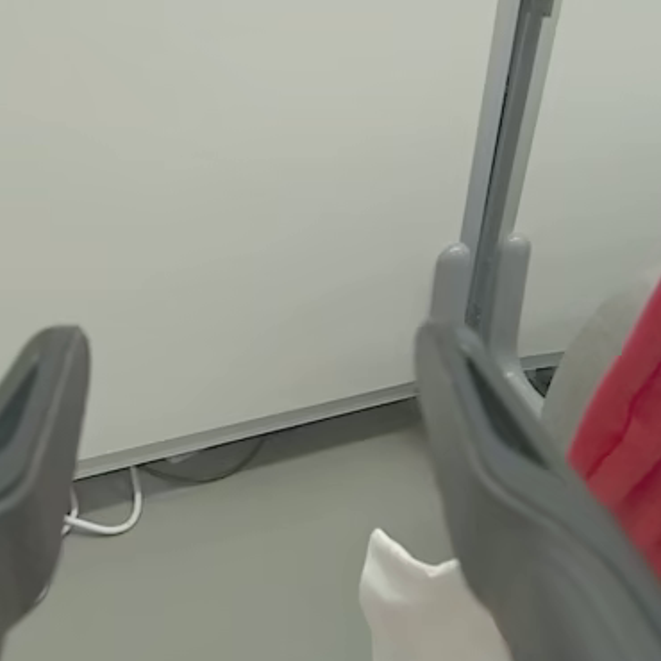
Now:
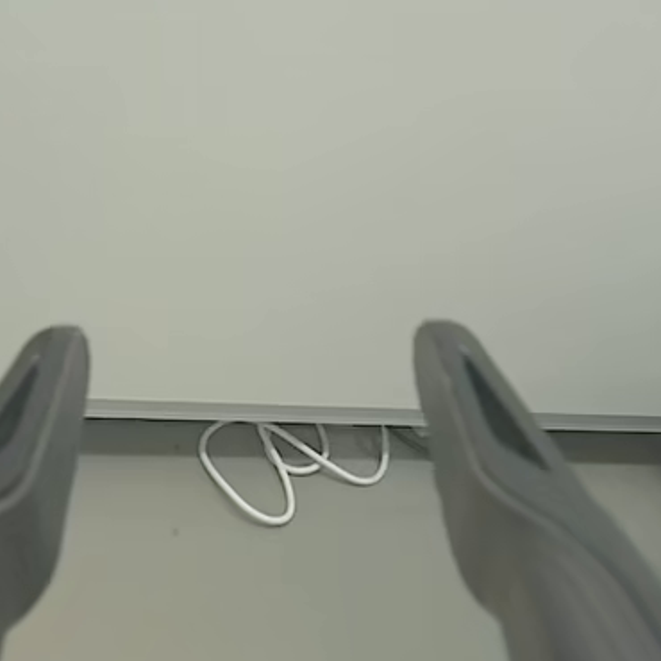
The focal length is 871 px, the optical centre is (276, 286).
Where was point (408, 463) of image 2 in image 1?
[164, 498]
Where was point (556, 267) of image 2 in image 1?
[254, 271]
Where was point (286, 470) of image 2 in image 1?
hidden
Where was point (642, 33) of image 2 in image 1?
[276, 31]
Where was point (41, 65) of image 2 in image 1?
out of view
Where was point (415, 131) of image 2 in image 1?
[73, 168]
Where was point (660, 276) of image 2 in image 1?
[354, 257]
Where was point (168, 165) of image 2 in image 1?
out of view
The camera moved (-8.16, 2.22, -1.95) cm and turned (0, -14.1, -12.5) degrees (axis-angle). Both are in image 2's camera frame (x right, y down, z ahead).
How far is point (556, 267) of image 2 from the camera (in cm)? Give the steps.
Same point in image 1: (254, 271)
Lens distortion: small
Without the rotation = (254, 271) rotated by (0, 14.1, 12.5) degrees = (474, 290)
Disparity in x = 474 - 556 = -82 px
Pixels from centre = 474 - 276 = 198 px
Depth = (focal length * move right - pixels from centre * move ahead) / disparity = (871 * (-8.16) - 198 * (-1.95)) / (-82) = (-7107.36 - (-386.1)) / (-82) = -6721.26 / (-82) = 82.0 cm
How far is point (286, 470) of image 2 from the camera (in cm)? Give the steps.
Same point in image 1: hidden, so can't triangulate
Depth by eye ~ 88.1 cm
